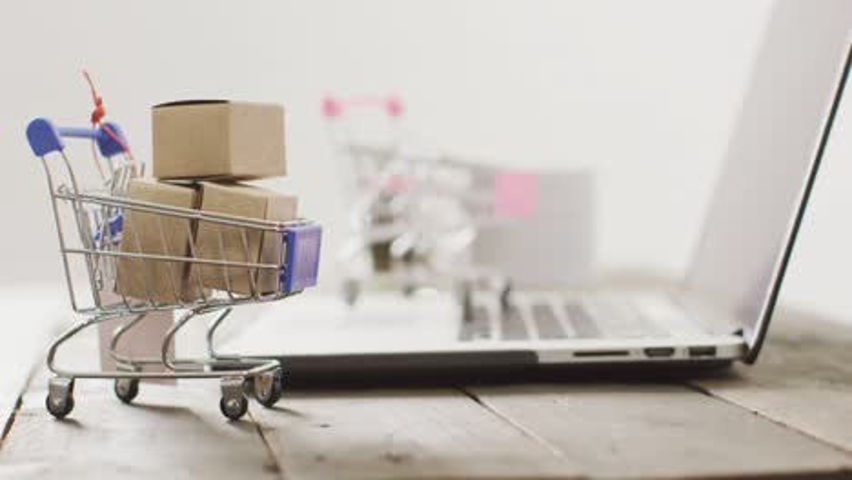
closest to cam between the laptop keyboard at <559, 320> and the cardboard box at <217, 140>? The cardboard box.
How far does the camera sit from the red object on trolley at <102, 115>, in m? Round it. 0.61 m.
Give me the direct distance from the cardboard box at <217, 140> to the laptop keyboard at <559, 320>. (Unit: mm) 219 mm.
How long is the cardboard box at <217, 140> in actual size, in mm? 45 mm.
